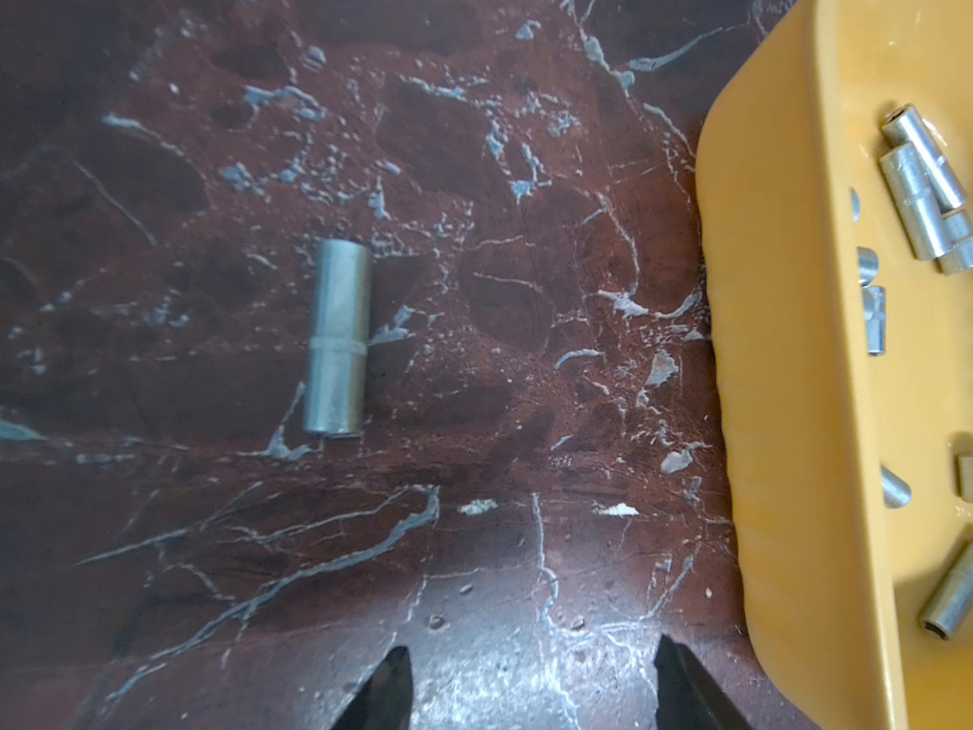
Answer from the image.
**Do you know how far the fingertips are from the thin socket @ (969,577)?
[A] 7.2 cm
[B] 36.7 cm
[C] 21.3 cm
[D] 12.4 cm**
C

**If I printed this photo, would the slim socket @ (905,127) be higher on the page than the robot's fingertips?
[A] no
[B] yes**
B

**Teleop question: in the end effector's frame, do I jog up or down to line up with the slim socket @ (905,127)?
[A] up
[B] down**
A

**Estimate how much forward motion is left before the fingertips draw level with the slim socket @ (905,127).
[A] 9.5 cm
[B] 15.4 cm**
B

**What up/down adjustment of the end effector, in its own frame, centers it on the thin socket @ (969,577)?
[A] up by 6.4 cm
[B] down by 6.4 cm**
B

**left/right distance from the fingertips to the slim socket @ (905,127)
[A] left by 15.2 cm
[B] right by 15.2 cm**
B

